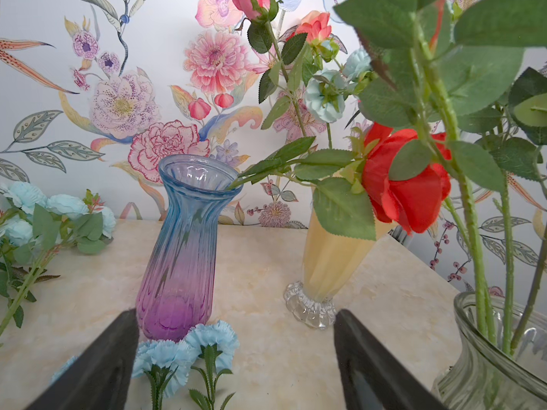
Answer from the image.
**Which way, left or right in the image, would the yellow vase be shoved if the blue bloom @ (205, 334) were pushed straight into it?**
right

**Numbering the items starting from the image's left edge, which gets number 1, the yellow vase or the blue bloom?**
the blue bloom

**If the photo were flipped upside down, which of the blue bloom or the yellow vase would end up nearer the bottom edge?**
the yellow vase

